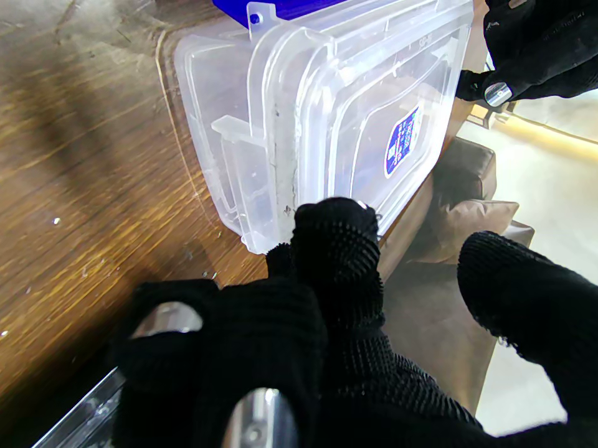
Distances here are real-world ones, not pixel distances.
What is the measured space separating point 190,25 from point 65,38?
5.4cm

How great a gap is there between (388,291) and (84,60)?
19.13 inches

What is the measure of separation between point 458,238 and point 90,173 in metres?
0.57

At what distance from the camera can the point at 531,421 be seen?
38.6 centimetres

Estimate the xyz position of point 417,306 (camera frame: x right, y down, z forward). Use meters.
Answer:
(0.180, 0.124, 0.505)

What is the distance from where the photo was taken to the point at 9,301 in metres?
0.14

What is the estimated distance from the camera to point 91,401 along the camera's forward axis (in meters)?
0.15

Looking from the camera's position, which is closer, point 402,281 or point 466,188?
point 402,281

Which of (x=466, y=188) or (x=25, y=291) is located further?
(x=466, y=188)

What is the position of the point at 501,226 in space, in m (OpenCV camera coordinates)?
(0.366, 0.005, 0.593)

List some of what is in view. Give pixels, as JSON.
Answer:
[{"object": "container", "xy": [324, 113]}]

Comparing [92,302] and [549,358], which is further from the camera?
[92,302]

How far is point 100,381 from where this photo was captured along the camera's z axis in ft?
0.50

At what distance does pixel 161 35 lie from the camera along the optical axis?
0.485 ft

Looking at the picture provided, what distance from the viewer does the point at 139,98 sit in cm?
15.1

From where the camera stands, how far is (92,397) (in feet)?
0.49

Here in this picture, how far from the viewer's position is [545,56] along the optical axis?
19.4 centimetres

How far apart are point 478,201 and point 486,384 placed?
1.125ft
